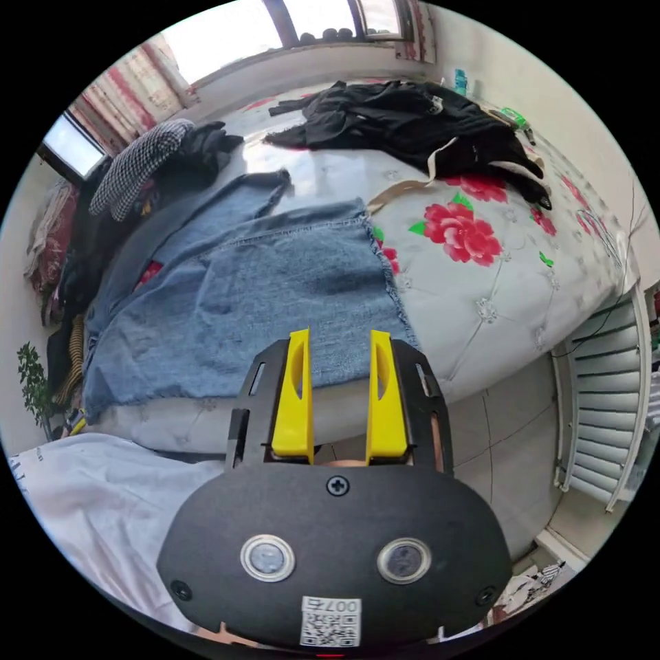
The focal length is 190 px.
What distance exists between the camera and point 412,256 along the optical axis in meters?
0.253

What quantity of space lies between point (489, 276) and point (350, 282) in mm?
218

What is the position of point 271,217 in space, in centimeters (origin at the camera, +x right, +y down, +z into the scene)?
(-9.6, -20.4, 29.0)

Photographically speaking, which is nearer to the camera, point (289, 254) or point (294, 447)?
point (294, 447)

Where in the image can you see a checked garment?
(137, 165)

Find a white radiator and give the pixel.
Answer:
(605, 412)

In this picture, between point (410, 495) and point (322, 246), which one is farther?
point (322, 246)

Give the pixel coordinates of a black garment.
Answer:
(412,124)

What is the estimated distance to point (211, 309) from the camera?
27.7 cm

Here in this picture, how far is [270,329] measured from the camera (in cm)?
25.5

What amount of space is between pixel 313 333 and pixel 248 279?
0.139 meters

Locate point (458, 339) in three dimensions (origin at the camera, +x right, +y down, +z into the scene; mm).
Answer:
(167, 4, 214)

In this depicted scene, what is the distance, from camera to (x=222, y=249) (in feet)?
0.975

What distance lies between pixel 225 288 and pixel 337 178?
12.13 inches

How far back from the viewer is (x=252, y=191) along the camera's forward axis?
34.8 centimetres

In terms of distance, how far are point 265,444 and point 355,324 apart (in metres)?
0.195

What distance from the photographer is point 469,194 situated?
26.3cm

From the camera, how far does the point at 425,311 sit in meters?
0.230

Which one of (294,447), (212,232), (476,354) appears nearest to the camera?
(294,447)

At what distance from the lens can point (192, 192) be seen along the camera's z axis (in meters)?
0.396
